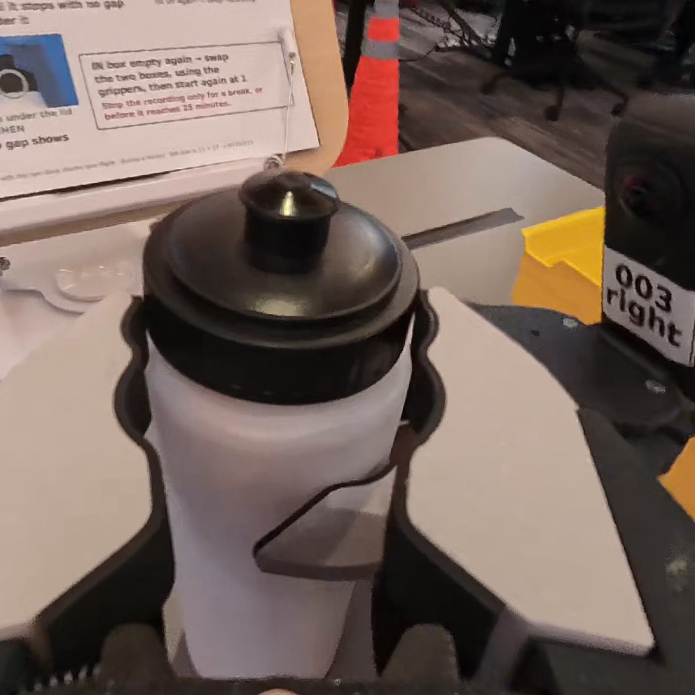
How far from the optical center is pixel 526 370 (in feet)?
0.34

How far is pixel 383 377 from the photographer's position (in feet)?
0.44

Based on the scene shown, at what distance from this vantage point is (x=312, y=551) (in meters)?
0.13

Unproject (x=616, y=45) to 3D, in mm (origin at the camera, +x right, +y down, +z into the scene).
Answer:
(1686, -1958, 3815)

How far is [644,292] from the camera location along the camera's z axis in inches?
7.79

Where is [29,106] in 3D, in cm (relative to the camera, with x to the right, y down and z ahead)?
(-16.9, -12.7, 27.6)

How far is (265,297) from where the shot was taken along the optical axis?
0.11 meters

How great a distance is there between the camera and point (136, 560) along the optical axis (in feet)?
0.22

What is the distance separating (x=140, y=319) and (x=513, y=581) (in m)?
0.09

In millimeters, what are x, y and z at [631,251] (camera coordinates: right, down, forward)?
(90, -32, 195)

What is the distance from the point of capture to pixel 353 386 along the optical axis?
0.12m

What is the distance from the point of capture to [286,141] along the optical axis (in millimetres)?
355

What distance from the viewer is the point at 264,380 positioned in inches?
4.50
